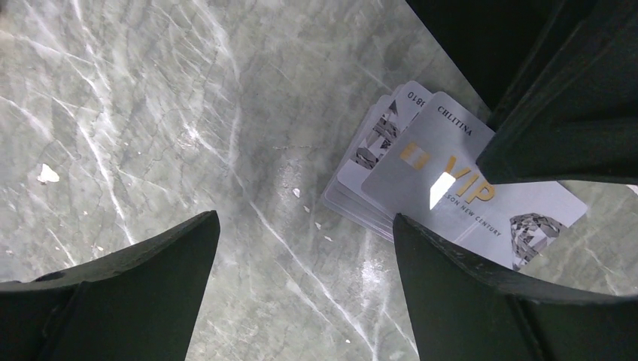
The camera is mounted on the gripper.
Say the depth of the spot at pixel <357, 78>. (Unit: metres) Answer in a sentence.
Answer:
The spot at pixel <357, 78> has a depth from the camera of 0.143 m.
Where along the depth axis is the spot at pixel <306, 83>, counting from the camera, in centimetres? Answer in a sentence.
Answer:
The distance between the lens and the spot at pixel <306, 83> is 14.6 cm.
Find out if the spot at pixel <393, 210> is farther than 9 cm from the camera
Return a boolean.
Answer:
True
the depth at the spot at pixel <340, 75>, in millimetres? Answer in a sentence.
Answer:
From where the picture was taken, the spot at pixel <340, 75> is about 143 mm away.
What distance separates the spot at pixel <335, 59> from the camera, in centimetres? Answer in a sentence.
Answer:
In this image, the depth of the spot at pixel <335, 59> is roughly 14.2 cm.
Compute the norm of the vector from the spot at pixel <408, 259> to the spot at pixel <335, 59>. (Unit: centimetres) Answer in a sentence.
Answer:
The Euclidean distance from the spot at pixel <408, 259> to the spot at pixel <335, 59> measures 8.9 cm.
